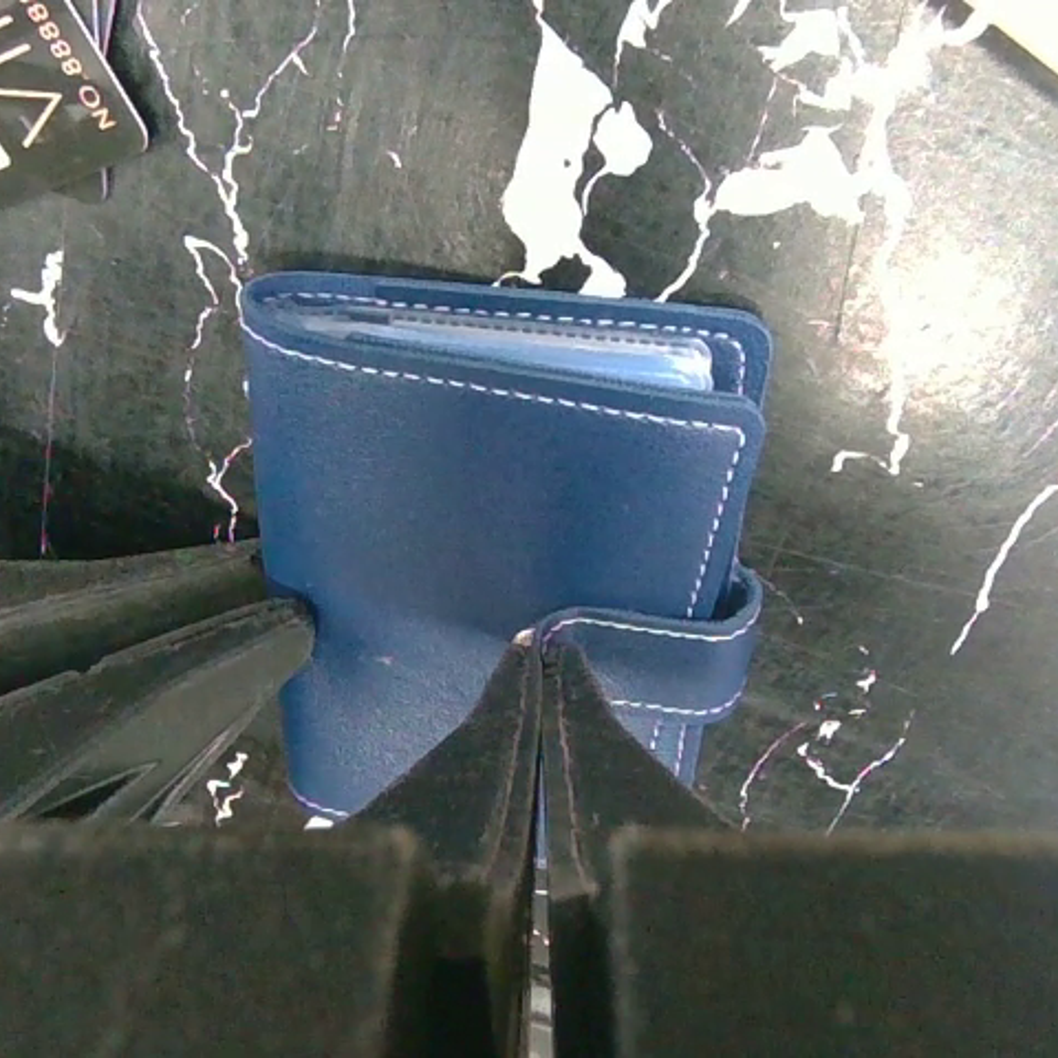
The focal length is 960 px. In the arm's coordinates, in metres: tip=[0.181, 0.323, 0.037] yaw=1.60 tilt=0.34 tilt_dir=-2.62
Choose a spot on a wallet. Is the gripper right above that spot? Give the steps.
Wallet: at (510, 430)
Spot straight below the gripper: (563, 578)
Offset right in the picture ~ -0.005 m
Offset up in the picture ~ 0.037 m
Picture right, in the arm's axes = (cos(yaw), sin(yaw)) = (cos(1.60), sin(1.60)) = (-0.029, 1.000)
Picture up, in the arm's axes = (-sin(yaw), cos(yaw)) = (-1.000, -0.029)
Move = offset right * picture right + offset up * picture up = -0.005 * (-0.029, 1.000) + 0.037 * (-1.000, -0.029) = (-0.037, -0.006) m
Goal = tip + move = (0.181, 0.323) + (-0.037, -0.006) = (0.144, 0.317) m
Length of the move = sqrt((-0.037)**2 + (-0.006)**2) = 0.037 m
Lined up (within 0.02 m)? 0.037 >= 0.02, so no
